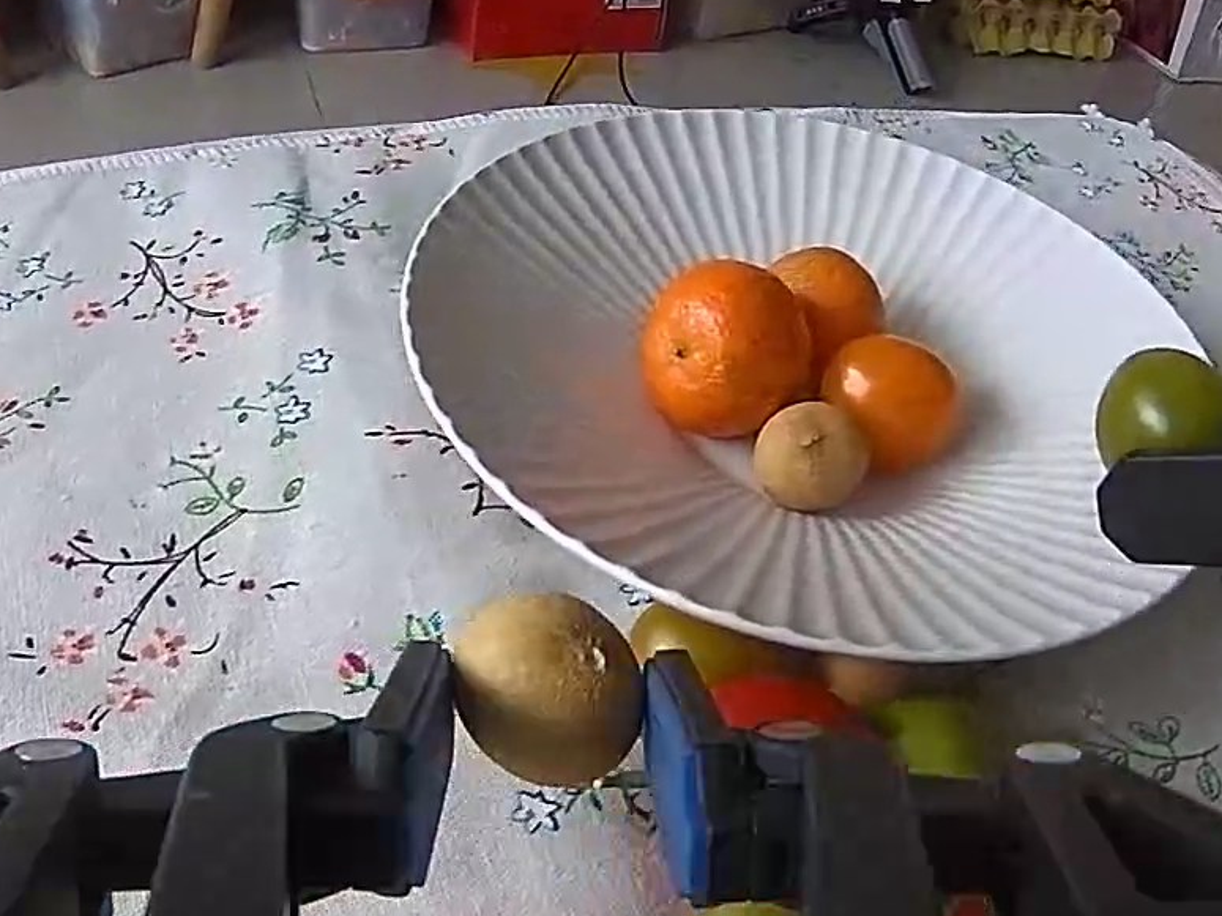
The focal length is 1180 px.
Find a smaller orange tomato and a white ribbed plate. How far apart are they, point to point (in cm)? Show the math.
Smaller orange tomato: at (891, 383), depth ≈ 27.5 cm
White ribbed plate: at (532, 276), depth ≈ 30.3 cm
Difference in the image plane ≈ 9.1 cm
Depth difference = 30.3 - 27.5 = 2.8 cm
Total distance = √(difference in the image plane² + depth difference²) = √(9.1² + 2.8²) = 9.5 cm
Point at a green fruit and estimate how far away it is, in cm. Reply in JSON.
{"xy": [1162, 398], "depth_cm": 17.7}
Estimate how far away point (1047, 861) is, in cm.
7.8
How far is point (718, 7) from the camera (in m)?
1.317
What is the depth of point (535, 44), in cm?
124.8
